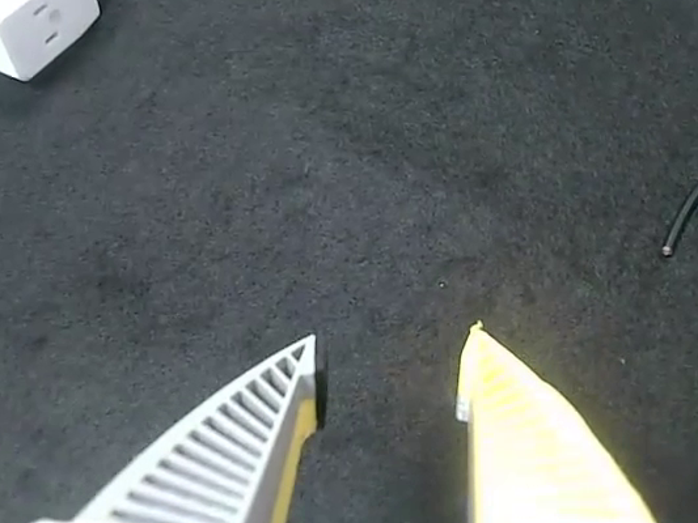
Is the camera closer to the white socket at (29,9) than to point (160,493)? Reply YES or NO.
NO
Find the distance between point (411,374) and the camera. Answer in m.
Roughly 0.177 m from the viewpoint.
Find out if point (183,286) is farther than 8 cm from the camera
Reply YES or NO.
YES
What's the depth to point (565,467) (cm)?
Point (565,467) sits about 8.8 cm away.
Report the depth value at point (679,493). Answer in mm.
It's 162 mm away.
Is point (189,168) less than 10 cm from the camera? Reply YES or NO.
NO
